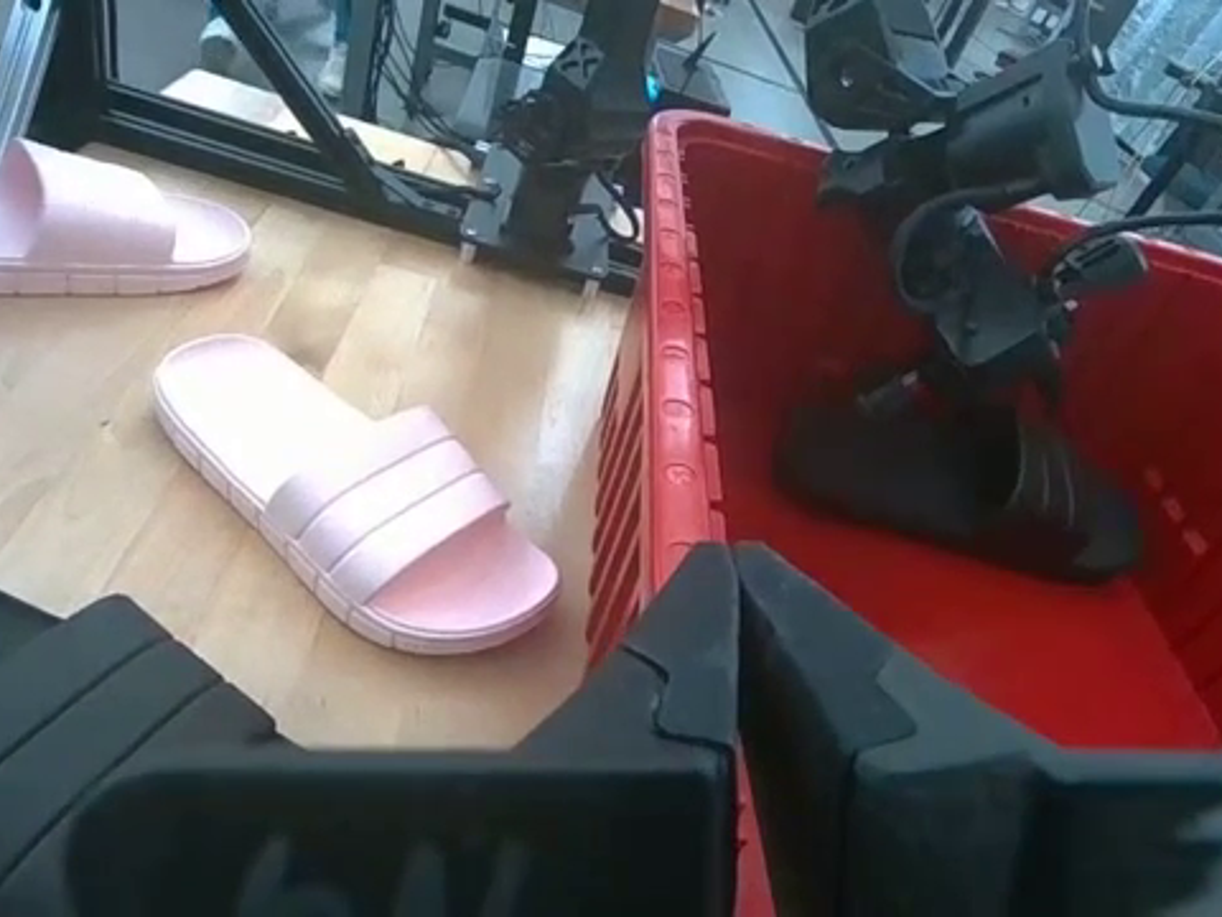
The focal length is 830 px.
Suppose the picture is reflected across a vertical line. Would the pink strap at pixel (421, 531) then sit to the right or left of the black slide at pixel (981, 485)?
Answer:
right
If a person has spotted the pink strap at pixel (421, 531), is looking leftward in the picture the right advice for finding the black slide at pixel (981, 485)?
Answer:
no
